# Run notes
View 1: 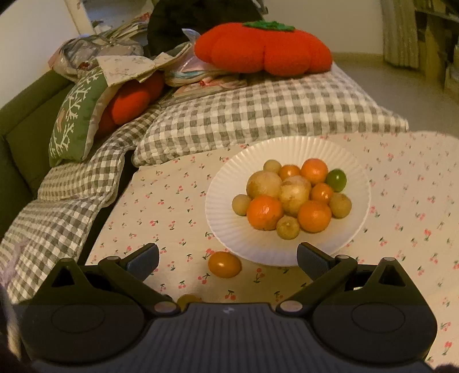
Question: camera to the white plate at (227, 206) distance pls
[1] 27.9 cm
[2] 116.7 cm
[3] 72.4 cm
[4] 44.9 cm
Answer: [1] 27.9 cm

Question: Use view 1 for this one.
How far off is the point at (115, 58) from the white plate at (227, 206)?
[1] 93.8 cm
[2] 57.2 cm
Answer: [2] 57.2 cm

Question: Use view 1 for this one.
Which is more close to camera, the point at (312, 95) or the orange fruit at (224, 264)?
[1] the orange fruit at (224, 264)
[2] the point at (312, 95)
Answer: [1] the orange fruit at (224, 264)

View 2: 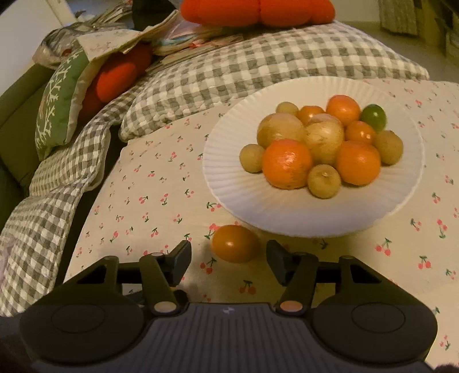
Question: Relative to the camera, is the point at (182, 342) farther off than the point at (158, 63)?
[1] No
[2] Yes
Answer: [1] No

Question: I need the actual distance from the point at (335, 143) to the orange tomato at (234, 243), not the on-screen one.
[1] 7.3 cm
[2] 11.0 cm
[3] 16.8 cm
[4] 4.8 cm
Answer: [2] 11.0 cm

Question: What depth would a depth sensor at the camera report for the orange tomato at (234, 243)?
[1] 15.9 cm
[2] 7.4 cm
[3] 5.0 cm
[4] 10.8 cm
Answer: [1] 15.9 cm

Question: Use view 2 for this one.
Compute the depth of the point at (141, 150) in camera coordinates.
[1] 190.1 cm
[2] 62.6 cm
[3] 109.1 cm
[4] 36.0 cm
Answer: [4] 36.0 cm

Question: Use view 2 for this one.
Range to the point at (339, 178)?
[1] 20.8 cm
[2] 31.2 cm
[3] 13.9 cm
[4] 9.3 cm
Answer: [3] 13.9 cm

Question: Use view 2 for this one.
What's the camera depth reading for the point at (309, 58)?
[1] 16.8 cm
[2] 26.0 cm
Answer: [2] 26.0 cm

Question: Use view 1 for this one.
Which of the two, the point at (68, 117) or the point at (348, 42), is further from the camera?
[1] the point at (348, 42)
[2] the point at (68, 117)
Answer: [1] the point at (348, 42)

